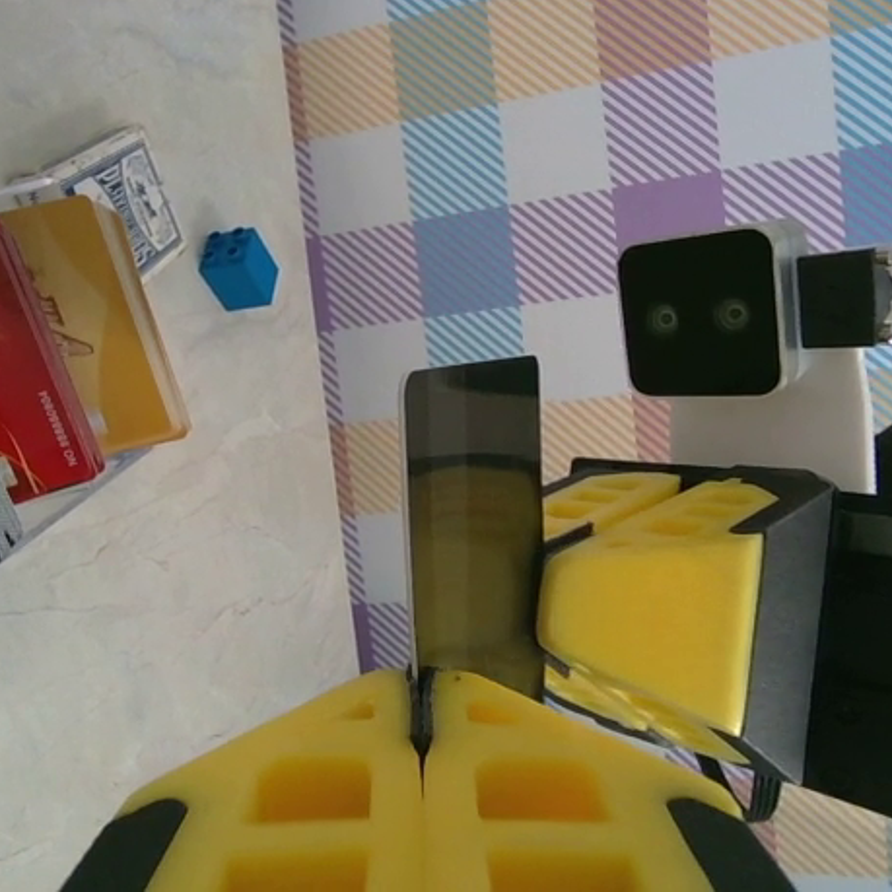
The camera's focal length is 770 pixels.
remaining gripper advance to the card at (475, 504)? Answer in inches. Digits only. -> 1
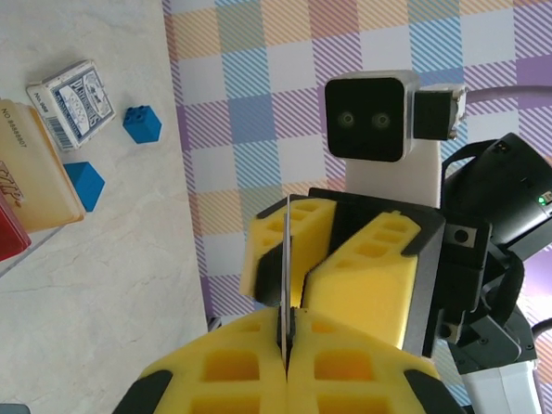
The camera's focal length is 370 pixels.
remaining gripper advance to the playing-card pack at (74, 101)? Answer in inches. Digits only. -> 12
